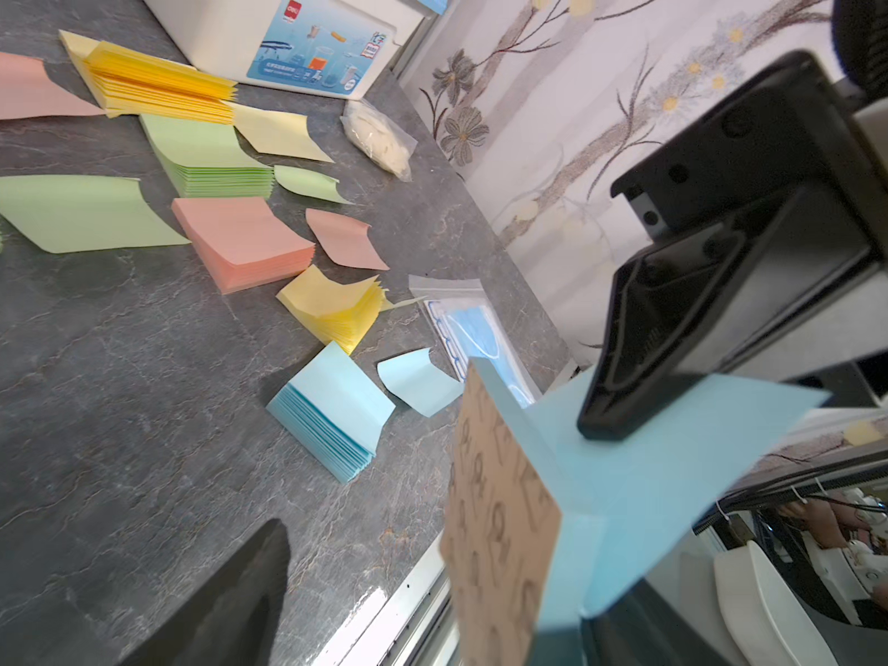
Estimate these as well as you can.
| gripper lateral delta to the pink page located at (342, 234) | 0.086 m to the left |
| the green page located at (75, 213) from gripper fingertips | 0.279 m |
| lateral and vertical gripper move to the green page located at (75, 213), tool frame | 0.214 m to the left and 0.045 m up |
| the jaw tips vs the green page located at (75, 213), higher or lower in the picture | lower |
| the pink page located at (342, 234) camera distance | 0.399 m |
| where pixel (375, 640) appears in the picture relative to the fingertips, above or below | below |
